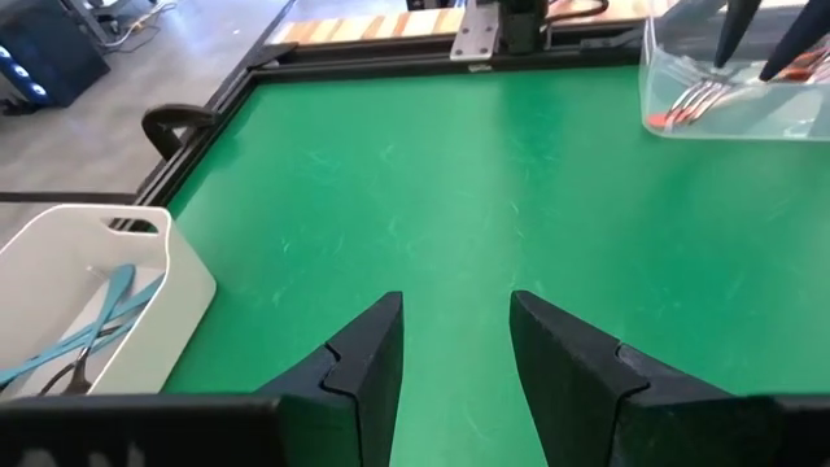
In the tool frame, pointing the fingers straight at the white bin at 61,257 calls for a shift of 31.9 centimeters to the left and 8.2 centimeters down.
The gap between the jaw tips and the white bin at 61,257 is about 40.3 centimeters.
